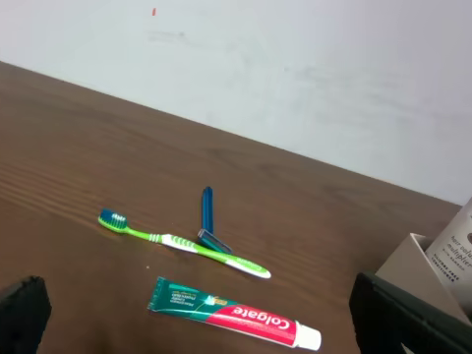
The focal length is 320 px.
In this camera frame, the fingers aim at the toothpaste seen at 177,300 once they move down.
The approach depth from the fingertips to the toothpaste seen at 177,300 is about 4.9 inches.
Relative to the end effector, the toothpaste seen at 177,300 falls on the left.
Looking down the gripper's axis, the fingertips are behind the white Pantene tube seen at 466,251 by 4.8 inches.
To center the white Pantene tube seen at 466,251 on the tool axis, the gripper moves 8.3 inches to the right and 3.3 inches down.
